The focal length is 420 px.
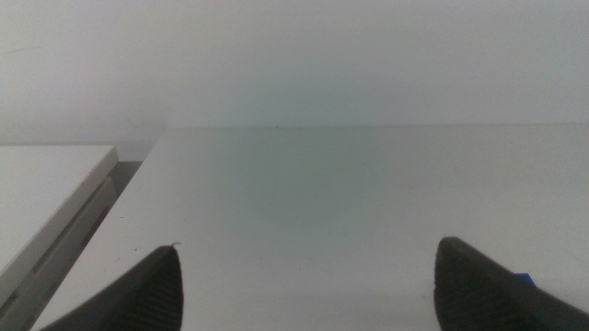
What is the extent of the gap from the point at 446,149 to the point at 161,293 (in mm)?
526

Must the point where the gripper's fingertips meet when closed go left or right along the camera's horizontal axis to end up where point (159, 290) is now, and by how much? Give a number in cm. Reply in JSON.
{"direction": "left", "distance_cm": 3.7}

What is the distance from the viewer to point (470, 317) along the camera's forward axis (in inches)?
3.87

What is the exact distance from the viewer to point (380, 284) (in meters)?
0.35

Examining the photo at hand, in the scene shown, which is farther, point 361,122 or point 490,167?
point 361,122

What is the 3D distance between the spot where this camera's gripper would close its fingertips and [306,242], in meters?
0.28

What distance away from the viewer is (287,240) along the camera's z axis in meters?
0.40

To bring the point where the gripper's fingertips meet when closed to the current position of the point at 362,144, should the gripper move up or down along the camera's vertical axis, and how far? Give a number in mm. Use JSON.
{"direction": "up", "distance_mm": 61}

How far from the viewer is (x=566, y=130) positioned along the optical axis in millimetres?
615

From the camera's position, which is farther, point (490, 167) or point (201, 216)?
point (490, 167)

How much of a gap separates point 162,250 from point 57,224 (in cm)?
39.4

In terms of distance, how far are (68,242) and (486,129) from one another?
57.3cm

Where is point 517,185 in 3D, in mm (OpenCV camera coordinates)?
(260, 23, 487)

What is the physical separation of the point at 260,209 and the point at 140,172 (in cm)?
17.9

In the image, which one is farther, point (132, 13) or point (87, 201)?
point (132, 13)

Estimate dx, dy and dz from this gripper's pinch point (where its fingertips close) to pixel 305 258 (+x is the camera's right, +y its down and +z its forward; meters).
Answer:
(0.006, 0.054, 0.262)

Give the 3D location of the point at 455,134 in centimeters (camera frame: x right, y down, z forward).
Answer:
(23.4, -4.5, 60.7)

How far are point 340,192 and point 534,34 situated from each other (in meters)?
0.36

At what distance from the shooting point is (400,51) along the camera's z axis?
58.1cm

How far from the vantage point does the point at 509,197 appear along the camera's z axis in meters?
0.47

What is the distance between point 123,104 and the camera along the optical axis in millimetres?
625

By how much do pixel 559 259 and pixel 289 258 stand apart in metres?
0.24

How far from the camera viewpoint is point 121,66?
0.60m

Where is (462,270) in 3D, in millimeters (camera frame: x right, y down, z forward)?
(41, 25, 101)

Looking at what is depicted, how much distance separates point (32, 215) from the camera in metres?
0.44

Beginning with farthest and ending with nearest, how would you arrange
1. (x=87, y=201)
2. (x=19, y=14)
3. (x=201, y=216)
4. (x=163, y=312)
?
(x=19, y=14) → (x=87, y=201) → (x=201, y=216) → (x=163, y=312)

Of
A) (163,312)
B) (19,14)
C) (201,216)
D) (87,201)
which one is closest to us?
(163,312)
